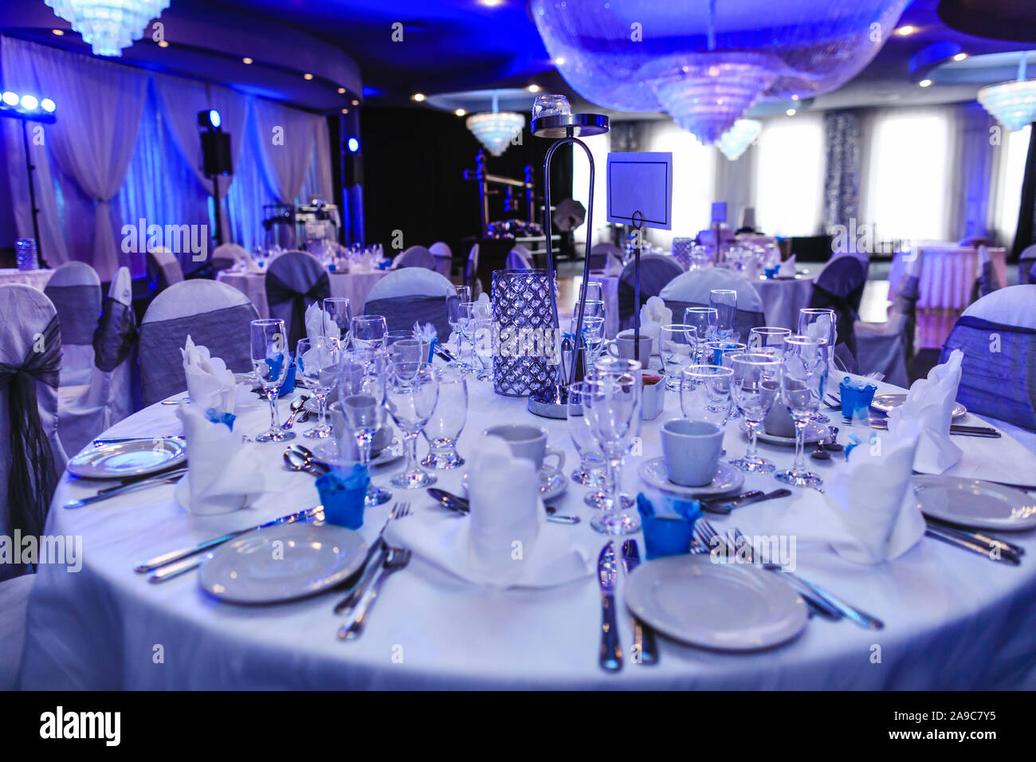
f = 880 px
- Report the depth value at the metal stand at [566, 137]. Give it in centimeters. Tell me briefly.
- 134.2 centimeters from the camera.
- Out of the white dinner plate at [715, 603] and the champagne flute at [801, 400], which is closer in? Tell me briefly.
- The white dinner plate.
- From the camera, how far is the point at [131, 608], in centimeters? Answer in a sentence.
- I'd estimate 83.7 centimeters.
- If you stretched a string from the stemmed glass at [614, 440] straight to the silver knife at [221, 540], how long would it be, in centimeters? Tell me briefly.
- Close to 42.9 centimeters.
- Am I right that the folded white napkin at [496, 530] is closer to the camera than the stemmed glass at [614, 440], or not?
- Yes.
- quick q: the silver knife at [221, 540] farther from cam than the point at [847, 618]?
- Yes.
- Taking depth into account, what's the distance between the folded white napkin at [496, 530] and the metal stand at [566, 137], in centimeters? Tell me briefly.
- Just about 73.0 centimeters.
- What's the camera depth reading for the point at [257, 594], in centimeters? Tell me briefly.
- Approximately 80.8 centimeters.
